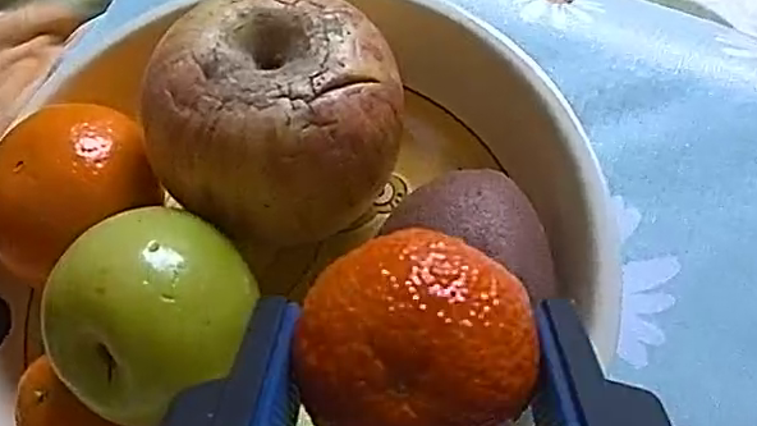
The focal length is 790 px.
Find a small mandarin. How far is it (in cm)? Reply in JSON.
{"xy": [417, 358], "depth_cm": 9.9}
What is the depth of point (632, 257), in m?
0.214
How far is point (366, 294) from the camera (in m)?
0.105
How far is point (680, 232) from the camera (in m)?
0.215
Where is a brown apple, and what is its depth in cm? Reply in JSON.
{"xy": [275, 104], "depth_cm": 18.2}
